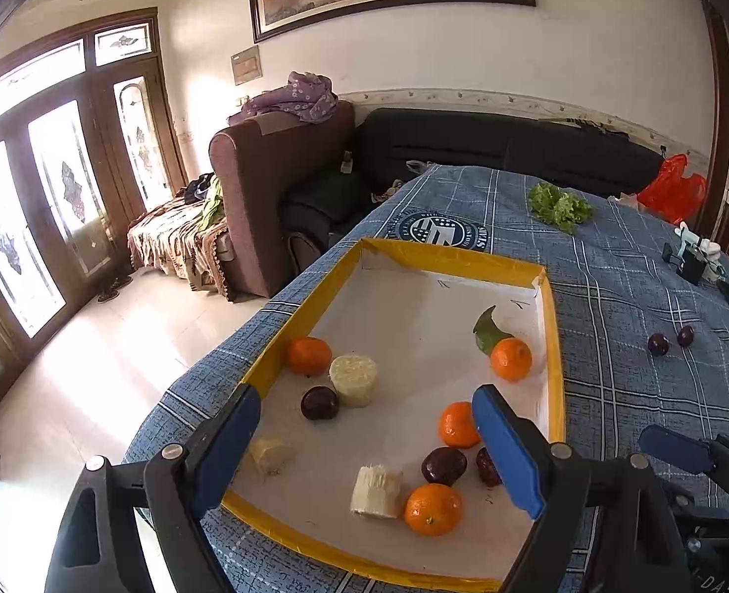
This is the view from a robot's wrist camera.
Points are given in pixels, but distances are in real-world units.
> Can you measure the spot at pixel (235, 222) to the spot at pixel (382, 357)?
50.6 inches
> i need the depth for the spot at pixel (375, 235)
17.7 inches
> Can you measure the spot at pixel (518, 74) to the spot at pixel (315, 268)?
66.6 inches
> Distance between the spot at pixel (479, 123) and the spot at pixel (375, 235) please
51.9 inches
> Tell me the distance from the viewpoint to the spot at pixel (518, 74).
46.5 inches
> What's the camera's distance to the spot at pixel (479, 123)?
51.7 inches
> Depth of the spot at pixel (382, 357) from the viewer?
10.8 inches
